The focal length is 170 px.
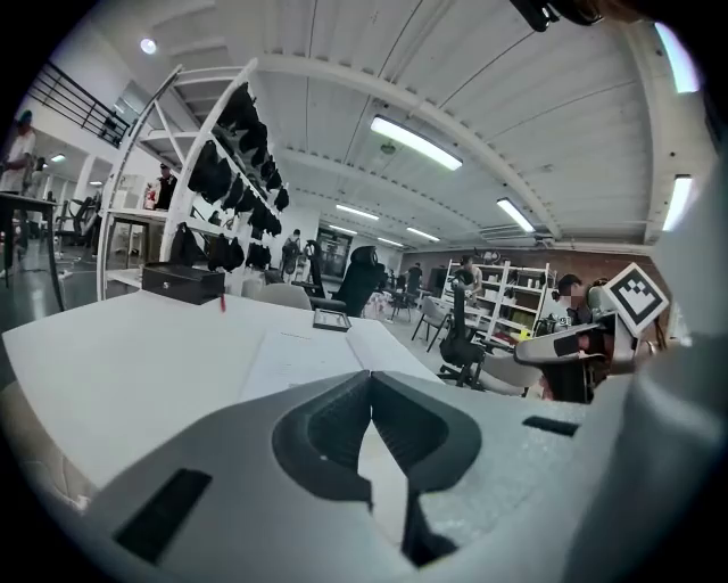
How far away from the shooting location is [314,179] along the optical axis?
3541mm

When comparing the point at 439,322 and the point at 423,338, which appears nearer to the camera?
the point at 439,322

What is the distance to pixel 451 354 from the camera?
1358 millimetres

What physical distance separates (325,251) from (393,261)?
1916mm

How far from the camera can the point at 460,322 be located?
1364 mm

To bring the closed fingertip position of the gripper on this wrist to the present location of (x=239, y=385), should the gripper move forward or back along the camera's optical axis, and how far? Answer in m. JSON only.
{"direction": "forward", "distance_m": 0.063}

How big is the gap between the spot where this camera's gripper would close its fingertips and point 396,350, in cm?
34.0

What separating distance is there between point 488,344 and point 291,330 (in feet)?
4.689

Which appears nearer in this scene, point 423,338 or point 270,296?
point 270,296

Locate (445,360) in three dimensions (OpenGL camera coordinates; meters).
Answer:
(0.723, -0.673, -1.429)

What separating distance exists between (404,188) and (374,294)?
2.370 metres

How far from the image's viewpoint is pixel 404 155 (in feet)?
7.362

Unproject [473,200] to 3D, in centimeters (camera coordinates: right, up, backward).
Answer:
(213.2, 172.6, -288.5)

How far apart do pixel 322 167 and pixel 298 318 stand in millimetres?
3339

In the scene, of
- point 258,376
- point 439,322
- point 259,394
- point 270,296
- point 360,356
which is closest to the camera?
point 259,394

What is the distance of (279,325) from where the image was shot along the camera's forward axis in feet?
1.312

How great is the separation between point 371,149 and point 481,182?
1.876m

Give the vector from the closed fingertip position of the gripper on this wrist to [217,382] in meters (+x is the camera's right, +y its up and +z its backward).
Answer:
(-0.201, -0.069, -0.054)

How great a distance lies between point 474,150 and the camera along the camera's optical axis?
1497mm

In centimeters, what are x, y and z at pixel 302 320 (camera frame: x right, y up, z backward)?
(-18.7, -9.6, -47.3)

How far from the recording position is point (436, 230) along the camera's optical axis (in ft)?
15.738

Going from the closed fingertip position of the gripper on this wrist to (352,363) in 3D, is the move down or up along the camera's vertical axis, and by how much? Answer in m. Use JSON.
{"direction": "down", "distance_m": 0.088}

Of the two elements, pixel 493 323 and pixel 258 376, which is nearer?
pixel 258 376

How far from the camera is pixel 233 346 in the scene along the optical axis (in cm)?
25.2

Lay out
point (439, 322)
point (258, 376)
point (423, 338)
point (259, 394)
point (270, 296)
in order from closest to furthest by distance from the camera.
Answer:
point (259, 394) < point (258, 376) < point (270, 296) < point (439, 322) < point (423, 338)

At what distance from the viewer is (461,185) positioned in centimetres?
253.5

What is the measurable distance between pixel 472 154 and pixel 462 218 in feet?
7.398
